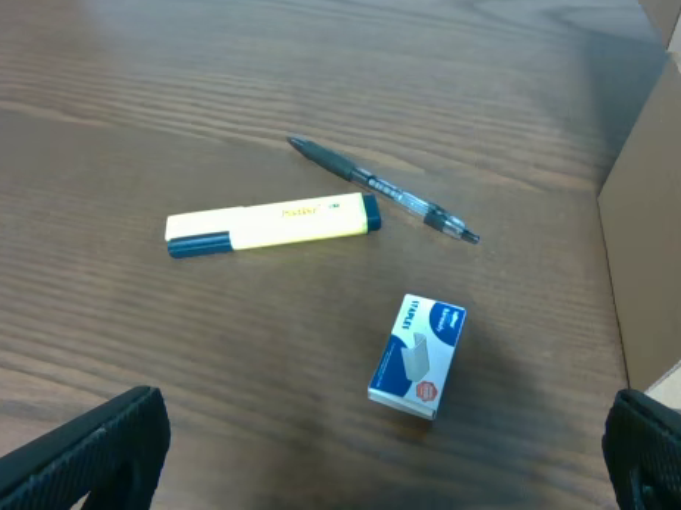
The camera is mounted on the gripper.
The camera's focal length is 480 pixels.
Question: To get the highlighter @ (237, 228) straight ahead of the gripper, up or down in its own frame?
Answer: down

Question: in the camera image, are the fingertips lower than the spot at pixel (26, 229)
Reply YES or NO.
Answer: YES

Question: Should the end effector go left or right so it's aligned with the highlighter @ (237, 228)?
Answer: left

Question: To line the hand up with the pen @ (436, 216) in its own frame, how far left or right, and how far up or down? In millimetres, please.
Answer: right 31, then down 35

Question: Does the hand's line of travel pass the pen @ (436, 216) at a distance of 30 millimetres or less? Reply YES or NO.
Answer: NO

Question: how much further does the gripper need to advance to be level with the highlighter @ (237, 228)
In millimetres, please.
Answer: 166

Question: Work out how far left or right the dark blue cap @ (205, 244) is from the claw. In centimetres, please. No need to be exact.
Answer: left 10

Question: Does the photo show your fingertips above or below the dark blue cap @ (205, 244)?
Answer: below

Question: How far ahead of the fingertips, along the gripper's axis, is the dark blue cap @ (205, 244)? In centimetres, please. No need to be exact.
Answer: 16

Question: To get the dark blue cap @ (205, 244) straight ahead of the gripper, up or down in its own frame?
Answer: down

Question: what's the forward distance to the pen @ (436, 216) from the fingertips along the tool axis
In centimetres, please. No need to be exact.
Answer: 19

